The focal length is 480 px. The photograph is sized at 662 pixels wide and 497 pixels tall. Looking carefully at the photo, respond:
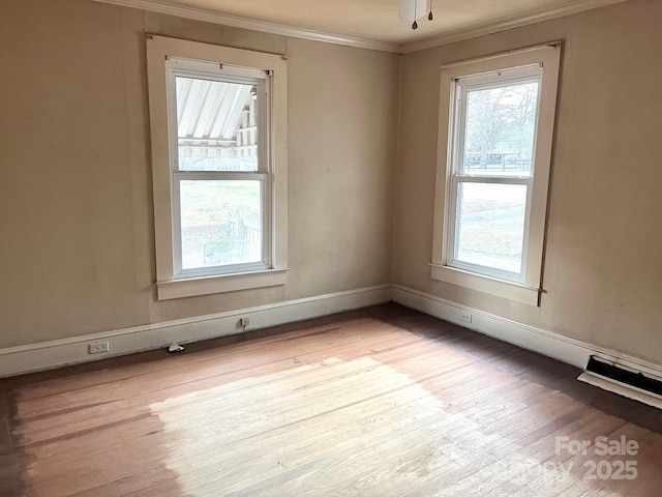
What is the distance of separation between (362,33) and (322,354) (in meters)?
2.83

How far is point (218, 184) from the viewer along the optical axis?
3.97m

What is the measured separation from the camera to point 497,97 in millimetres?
3988

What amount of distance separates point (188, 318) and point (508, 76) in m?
3.26

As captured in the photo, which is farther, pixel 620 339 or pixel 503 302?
pixel 503 302

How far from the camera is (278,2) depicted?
3.38 metres

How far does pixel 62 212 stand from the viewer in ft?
10.9

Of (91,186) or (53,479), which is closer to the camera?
(53,479)

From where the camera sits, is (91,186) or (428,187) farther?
(428,187)

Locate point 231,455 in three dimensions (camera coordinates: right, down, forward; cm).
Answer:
(-51, 106, 245)

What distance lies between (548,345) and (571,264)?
2.19 ft

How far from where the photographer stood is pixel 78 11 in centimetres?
323

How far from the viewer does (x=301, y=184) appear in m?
4.39

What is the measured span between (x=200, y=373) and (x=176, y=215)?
4.09 ft

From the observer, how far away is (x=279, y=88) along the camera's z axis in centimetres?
411

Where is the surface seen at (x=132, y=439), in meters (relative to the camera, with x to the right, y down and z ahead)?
(-1.07, 1.03, 2.58)

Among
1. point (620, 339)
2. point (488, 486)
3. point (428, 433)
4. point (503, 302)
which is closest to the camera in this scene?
point (488, 486)

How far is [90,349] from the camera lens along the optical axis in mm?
3541

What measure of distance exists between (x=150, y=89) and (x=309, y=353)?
7.64 feet

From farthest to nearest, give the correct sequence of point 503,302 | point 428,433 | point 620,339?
point 503,302 → point 620,339 → point 428,433

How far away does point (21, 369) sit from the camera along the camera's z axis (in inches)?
130

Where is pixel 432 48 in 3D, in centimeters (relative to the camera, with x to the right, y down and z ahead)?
(96, -188, 449)

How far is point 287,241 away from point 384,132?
5.07 feet
